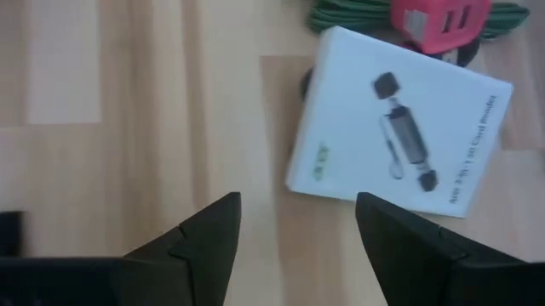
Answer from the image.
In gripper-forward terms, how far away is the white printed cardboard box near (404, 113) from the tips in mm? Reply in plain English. Close to 49 mm.
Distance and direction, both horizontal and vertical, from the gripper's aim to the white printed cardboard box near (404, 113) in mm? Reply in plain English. The offset is 58 mm right and 25 mm up.
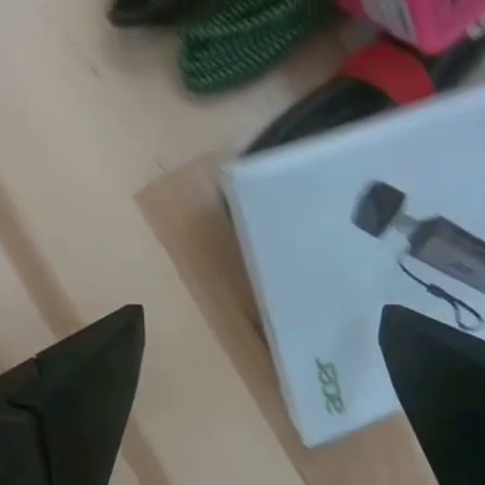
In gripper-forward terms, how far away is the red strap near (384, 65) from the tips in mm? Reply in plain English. Close to 45 mm.
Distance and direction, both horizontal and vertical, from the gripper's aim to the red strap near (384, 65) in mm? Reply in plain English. The offset is 37 mm right and 60 mm up.
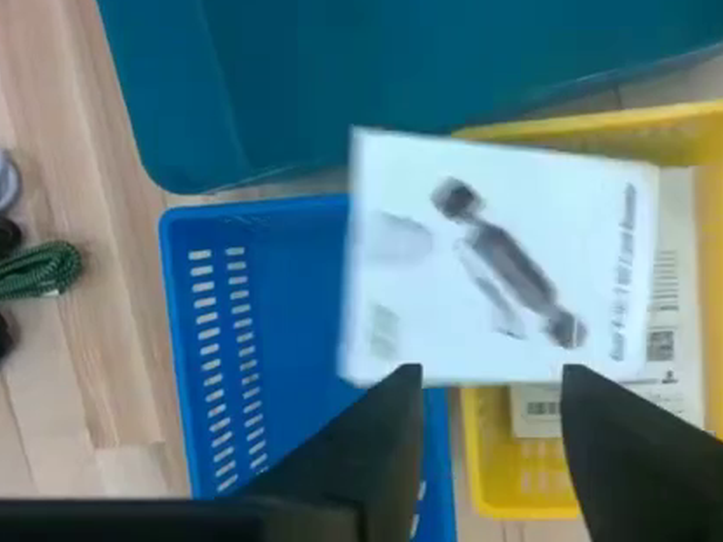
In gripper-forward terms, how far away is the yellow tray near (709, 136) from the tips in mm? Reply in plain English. Close to 123 mm.
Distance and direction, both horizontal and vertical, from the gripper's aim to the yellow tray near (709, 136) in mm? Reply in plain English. The offset is 90 mm right and 35 mm up.
